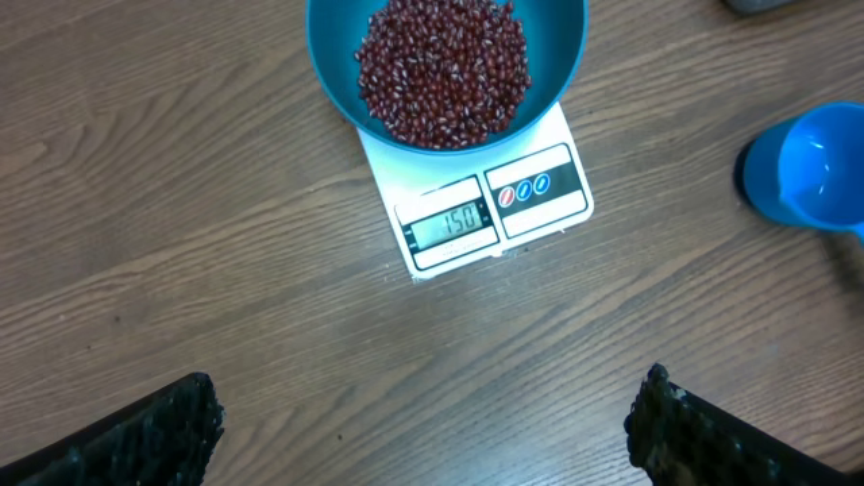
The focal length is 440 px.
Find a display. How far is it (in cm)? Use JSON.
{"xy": [456, 222], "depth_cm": 33.9}
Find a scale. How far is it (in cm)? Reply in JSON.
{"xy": [488, 200], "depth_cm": 33.8}
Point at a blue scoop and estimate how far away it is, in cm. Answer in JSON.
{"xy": [805, 157], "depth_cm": 34.7}
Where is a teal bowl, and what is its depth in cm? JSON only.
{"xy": [550, 38], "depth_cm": 29.9}
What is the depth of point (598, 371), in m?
0.349
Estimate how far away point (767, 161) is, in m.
0.315
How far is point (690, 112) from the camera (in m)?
0.356
